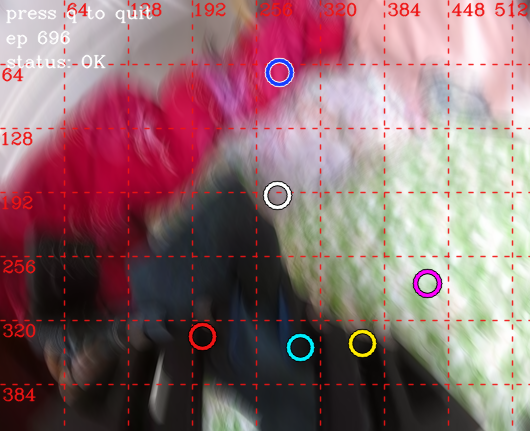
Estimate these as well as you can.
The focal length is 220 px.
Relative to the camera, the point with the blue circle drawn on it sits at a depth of four hundred twenty-five millimetres.
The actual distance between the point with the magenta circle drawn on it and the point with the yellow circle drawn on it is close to two hundred twenty-four millimetres.
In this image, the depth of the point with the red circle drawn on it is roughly sixty-eight millimetres.
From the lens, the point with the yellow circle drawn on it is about sixty-six millimetres away.
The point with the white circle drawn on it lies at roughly four hundred ninety-one millimetres from the camera.
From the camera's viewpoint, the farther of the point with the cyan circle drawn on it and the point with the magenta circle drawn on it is the point with the magenta circle drawn on it.
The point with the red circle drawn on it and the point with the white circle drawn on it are four hundred thirty-four millimetres apart.
